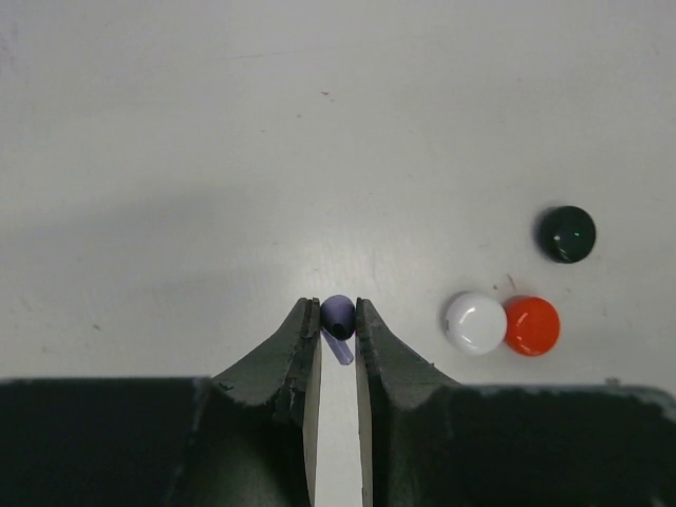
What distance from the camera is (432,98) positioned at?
33.6cm

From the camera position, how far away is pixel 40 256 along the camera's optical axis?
27.5 centimetres

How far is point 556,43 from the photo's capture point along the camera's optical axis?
36.1 centimetres

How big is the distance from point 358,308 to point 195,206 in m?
0.205

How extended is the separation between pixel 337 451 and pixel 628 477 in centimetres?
31.8

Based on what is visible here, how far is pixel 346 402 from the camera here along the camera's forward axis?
0.318m

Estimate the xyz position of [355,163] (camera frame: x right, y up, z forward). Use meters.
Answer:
(0.013, 0.073, 0.322)

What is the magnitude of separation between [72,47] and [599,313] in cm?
46.8

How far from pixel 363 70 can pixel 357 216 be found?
0.378 feet

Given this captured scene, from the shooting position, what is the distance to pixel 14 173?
27.2 centimetres

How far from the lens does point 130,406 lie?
1.30 inches

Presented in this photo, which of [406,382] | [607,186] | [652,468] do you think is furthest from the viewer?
[607,186]

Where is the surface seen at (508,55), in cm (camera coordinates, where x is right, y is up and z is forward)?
(14.6, 17.3, 35.1)

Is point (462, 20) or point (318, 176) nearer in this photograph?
point (318, 176)

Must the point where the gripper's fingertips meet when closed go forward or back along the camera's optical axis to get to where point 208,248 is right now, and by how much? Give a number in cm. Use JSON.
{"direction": "forward", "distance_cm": 14.9}

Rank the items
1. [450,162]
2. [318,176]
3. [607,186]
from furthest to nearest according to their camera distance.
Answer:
[607,186]
[450,162]
[318,176]

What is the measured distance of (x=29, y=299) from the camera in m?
0.273

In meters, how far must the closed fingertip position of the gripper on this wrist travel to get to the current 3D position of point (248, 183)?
0.184

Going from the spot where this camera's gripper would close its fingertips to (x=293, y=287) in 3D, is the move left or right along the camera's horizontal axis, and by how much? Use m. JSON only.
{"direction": "left", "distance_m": 0.034}

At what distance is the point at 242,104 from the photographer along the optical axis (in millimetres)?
304

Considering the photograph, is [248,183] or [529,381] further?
[529,381]

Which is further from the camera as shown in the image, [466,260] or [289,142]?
[466,260]

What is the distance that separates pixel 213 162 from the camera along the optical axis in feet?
0.982

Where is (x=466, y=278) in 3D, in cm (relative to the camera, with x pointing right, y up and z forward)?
(10.5, -1.7, 34.0)

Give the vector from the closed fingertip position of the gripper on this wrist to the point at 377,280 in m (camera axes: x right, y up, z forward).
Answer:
(0.030, 0.000, 0.175)

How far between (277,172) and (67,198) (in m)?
0.144

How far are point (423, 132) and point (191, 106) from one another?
0.178m
